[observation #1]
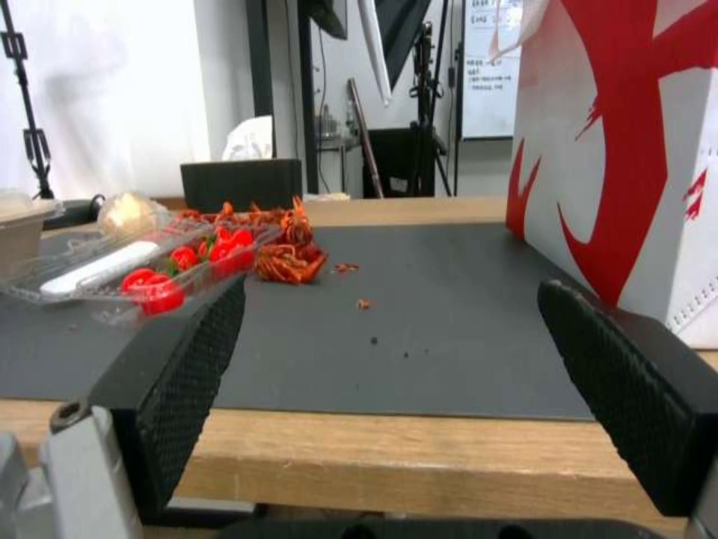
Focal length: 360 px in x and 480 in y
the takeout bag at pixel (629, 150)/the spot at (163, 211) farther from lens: spot at (163, 211)
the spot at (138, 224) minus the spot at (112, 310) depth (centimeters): 21.4
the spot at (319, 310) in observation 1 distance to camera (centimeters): 32.4
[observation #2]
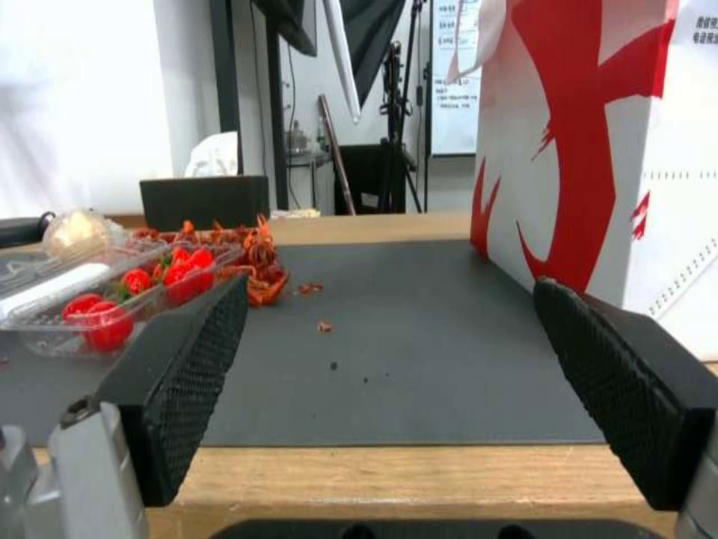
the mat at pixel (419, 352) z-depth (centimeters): 27.6
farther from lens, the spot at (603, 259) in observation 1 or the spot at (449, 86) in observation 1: spot at (449, 86) in observation 1
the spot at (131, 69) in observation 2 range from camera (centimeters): 76.6
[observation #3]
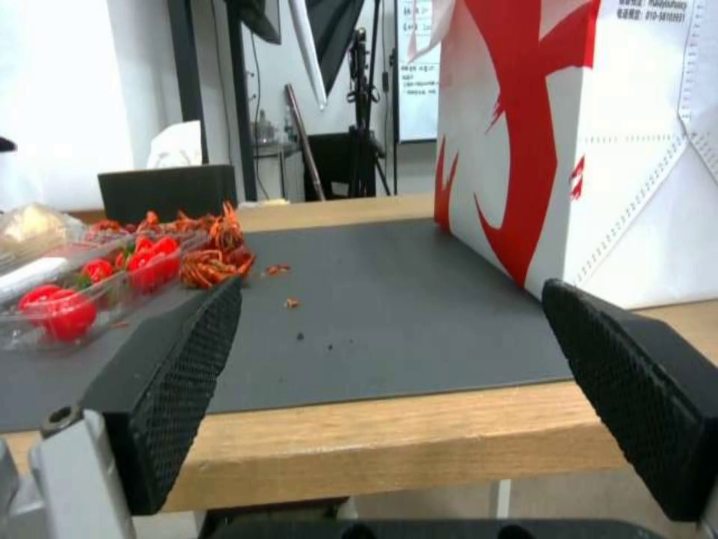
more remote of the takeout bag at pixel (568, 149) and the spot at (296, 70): spot at (296, 70)
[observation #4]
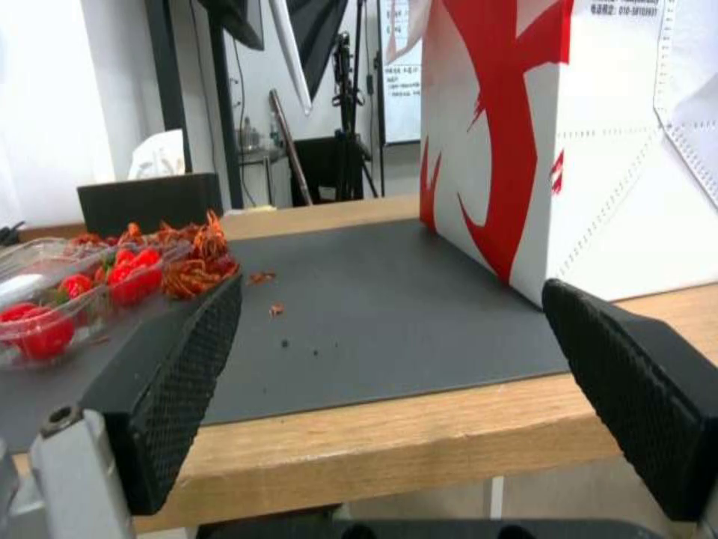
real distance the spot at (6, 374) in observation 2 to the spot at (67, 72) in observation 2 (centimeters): 72.1
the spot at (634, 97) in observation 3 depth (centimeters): 23.8
